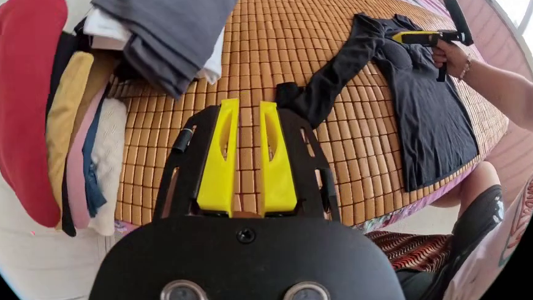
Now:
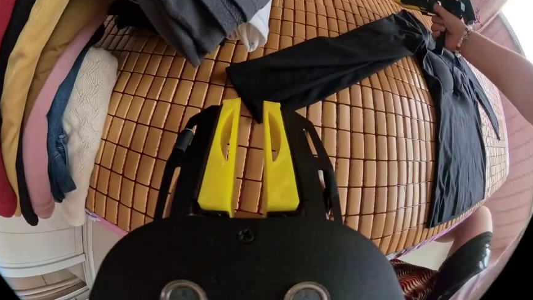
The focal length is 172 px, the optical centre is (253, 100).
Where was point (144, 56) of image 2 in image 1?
[143, 99]
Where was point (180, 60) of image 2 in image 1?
[170, 98]
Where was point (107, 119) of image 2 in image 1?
[125, 149]
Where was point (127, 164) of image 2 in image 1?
[144, 177]
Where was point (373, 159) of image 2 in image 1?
[327, 141]
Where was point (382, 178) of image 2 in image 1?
[339, 154]
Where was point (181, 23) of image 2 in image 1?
[164, 78]
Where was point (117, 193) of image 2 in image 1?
[139, 200]
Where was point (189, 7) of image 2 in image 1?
[166, 69]
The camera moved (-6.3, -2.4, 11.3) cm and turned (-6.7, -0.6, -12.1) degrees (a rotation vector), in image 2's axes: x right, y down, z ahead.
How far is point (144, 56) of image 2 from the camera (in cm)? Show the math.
In image 1: (143, 99)
Lens distortion: too large to triangulate
Depth by eye ≈ 30.2 cm
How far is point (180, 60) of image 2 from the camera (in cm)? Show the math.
In image 1: (170, 98)
Lens distortion: small
Corrected for the turn = (170, 98) rotated by (6.7, 0.6, 12.1) degrees = (175, 61)
Shift in x = 175 - 180 = -5 px, too small to triangulate
Depth by eye ≈ 30.3 cm
